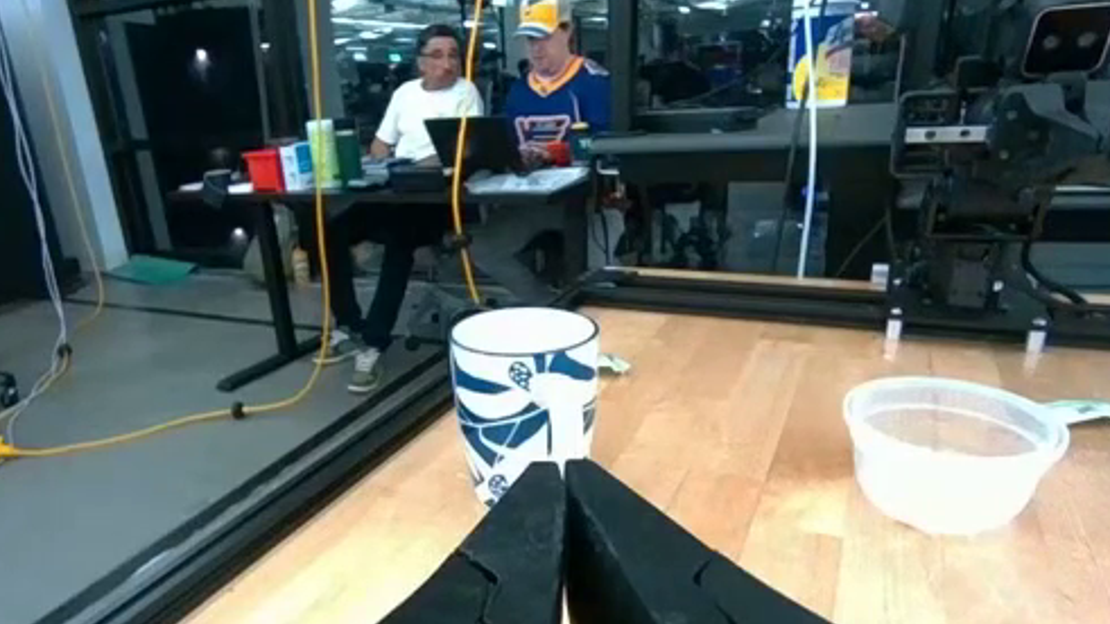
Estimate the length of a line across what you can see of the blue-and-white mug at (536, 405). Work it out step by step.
True size ≈ 7.6 cm
Opposite edges: (457, 405), (593, 405)
Apparent size = 593 - 457 = 136 px
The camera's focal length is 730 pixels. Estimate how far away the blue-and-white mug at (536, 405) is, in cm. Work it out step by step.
Distance from the camera = focal length · true size / apparent size = 730 · 7.6 / 136 = 40.8 cm
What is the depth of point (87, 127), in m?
4.47
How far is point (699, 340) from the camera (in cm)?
70.0
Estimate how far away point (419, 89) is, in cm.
297.8
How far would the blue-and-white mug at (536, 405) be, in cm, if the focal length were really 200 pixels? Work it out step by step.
Distance from the camera = focal length · true size / apparent size = 200 · 7.6 / 136 = 11.2 cm
